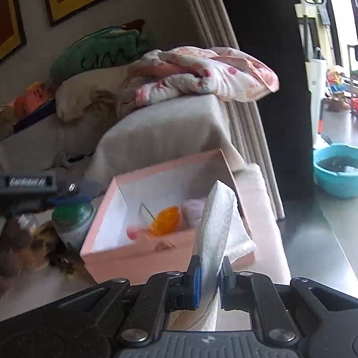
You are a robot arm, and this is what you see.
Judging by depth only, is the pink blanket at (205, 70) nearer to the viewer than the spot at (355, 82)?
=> Yes
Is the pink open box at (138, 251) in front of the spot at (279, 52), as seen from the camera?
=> Yes
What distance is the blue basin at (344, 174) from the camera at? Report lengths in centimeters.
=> 97.7 cm from the camera.
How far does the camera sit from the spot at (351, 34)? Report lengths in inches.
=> 83.8 in.
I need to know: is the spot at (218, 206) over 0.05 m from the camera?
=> Yes
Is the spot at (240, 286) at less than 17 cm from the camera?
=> Yes
